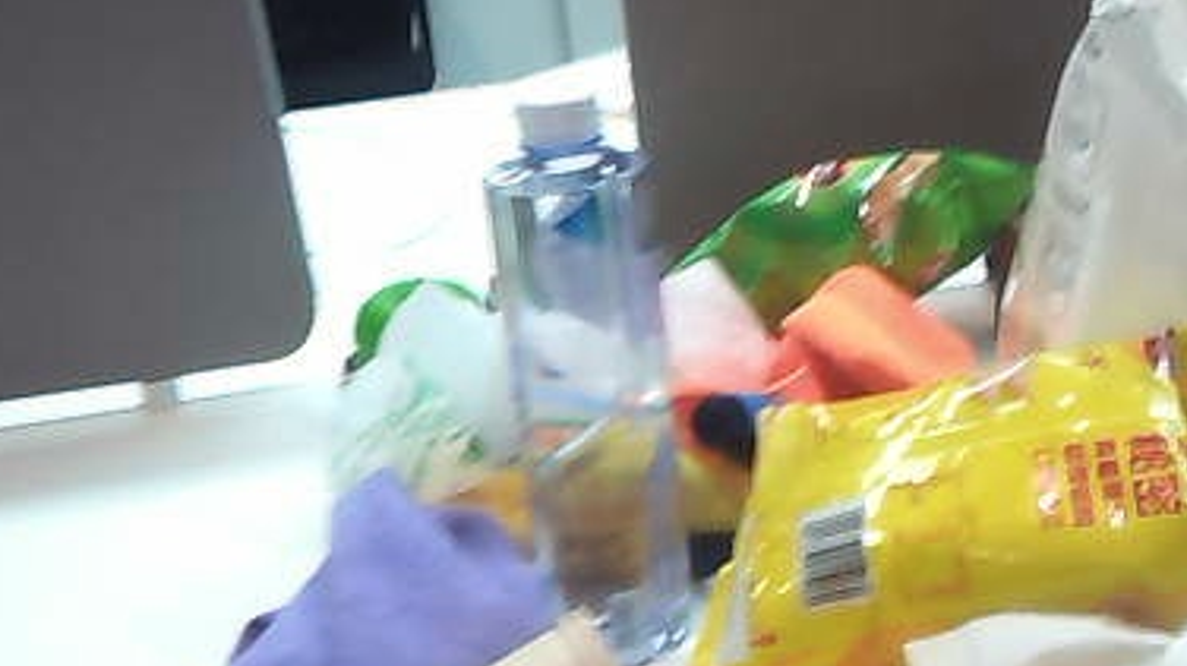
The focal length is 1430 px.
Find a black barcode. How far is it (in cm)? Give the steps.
Position in the image: (835, 531)
Endpoints: (829, 505), (837, 603)
Apparent span = sqrt((837 - 829)^2 + (603 - 505)^2) = 98 px
True span ≈ 3.5 cm
Distance = focal length * true span / apparent span = 1430 * 3.5 / 98 = 51.1 cm
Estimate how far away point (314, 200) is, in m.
1.254
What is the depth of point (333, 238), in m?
1.146
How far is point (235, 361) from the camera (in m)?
0.874
